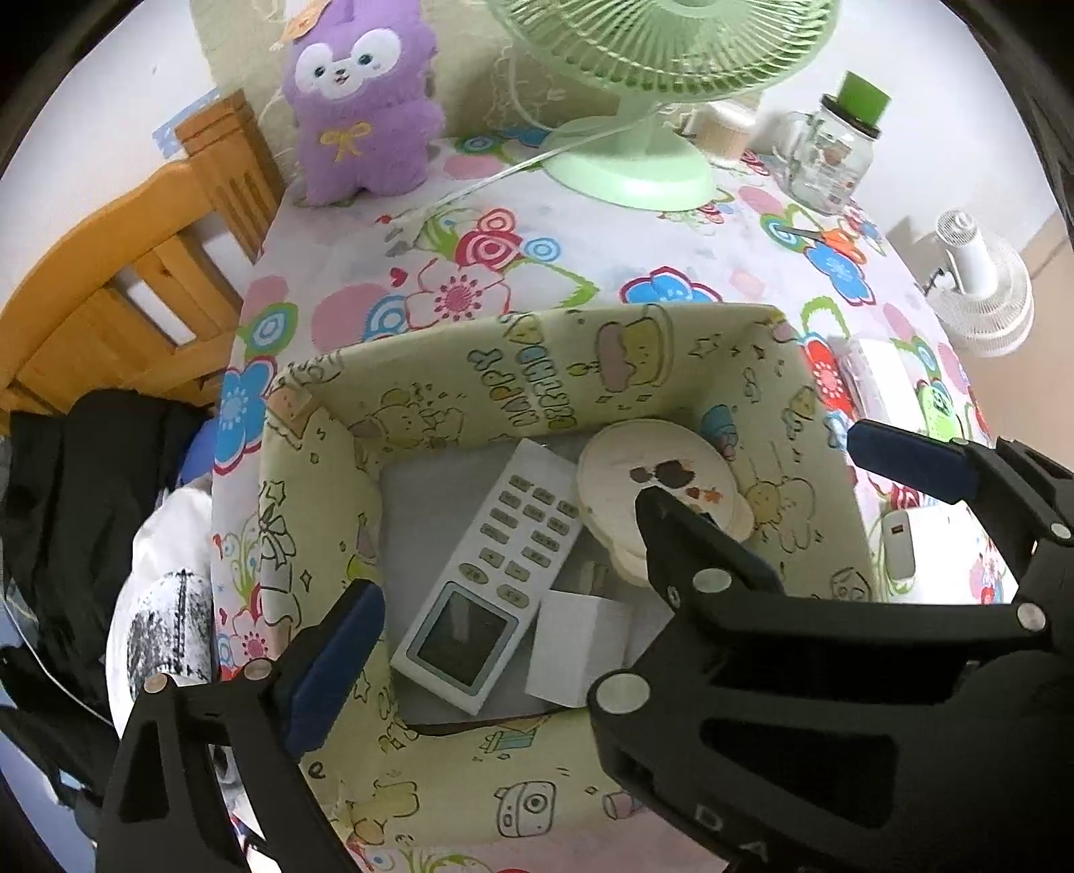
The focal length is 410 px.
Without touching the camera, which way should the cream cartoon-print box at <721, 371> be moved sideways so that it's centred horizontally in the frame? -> Left.
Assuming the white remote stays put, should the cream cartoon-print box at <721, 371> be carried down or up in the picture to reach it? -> Down.
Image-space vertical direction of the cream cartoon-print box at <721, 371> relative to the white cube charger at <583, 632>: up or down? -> Up.
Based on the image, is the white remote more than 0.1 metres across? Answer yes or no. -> No.
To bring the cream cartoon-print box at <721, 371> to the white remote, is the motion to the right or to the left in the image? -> Left.
